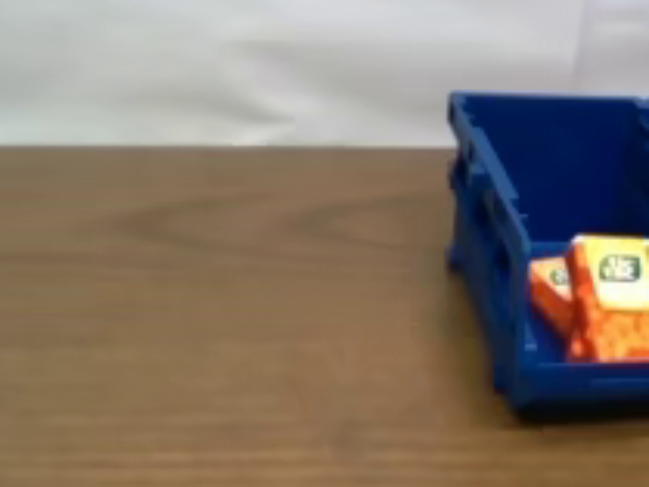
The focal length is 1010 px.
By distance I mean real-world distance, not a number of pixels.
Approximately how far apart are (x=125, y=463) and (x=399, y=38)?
0.321 m

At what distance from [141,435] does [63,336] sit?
7.8 cm

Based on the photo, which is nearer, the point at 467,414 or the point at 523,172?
the point at 467,414

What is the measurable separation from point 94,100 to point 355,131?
151 mm

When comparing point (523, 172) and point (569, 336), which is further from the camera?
point (523, 172)

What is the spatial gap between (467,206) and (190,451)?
16.4 centimetres

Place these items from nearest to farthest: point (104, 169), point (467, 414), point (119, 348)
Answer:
point (467, 414) → point (119, 348) → point (104, 169)

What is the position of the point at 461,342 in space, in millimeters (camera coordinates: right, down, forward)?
(62, 45, 444)

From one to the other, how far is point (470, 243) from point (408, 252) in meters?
0.066

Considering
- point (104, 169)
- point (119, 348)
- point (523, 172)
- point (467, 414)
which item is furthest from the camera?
point (104, 169)

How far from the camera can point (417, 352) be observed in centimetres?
43.7

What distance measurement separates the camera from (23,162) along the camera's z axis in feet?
1.962

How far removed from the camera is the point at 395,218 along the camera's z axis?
55.0 centimetres

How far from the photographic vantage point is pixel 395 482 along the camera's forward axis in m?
0.365

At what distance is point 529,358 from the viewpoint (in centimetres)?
36.2

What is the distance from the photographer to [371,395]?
1.343ft

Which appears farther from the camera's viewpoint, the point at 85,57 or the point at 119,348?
the point at 85,57

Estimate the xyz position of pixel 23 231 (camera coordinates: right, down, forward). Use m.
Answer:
(-0.147, -0.005, 0.530)

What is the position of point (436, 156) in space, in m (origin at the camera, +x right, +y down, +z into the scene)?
(0.071, -0.053, 0.625)

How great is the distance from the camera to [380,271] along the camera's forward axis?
1.633ft

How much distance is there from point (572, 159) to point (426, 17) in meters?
0.146

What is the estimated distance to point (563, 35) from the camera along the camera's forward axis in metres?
0.600

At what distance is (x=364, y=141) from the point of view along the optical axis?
62.9 cm
